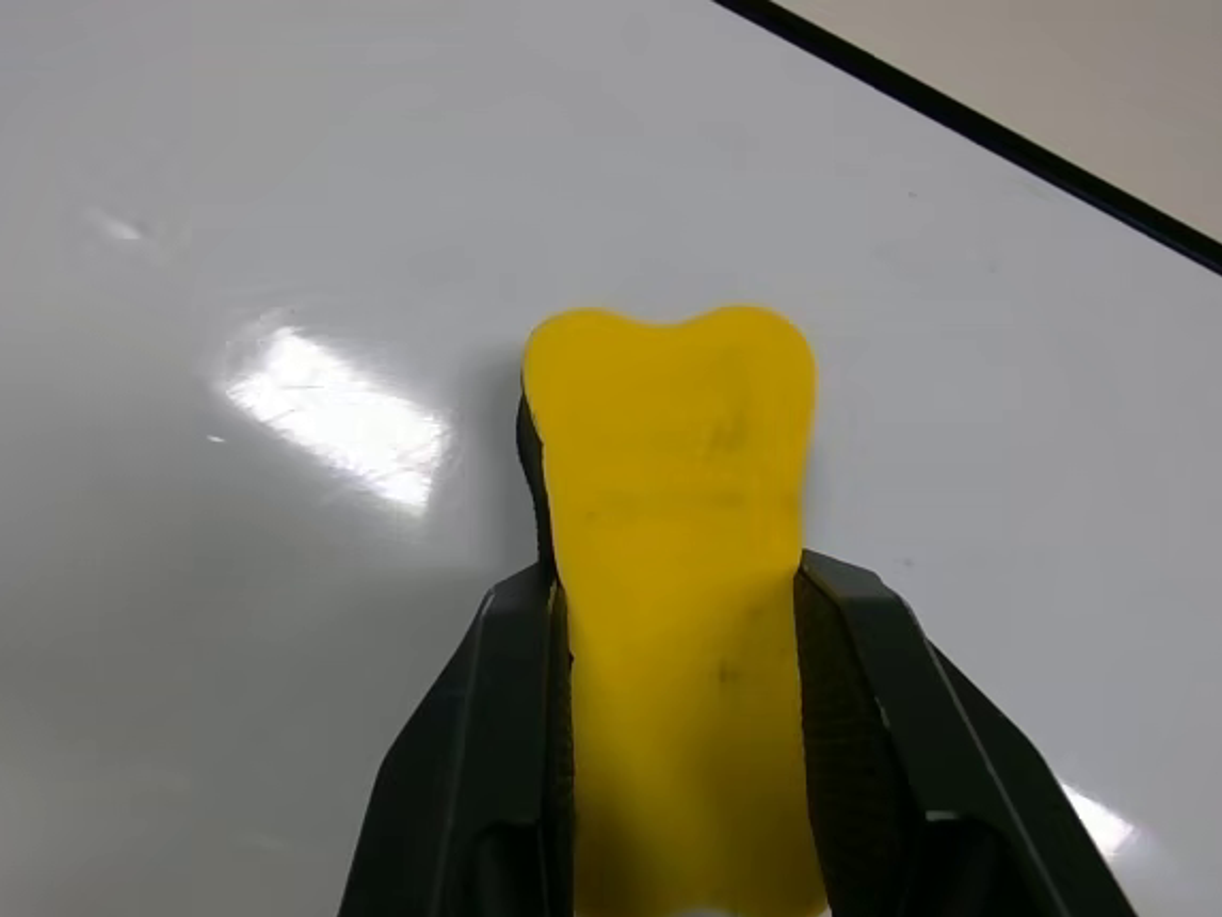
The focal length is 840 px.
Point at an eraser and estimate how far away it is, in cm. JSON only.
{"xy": [677, 642], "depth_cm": 9.0}
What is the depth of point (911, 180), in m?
0.133
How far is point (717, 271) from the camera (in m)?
0.125
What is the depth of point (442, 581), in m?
0.112
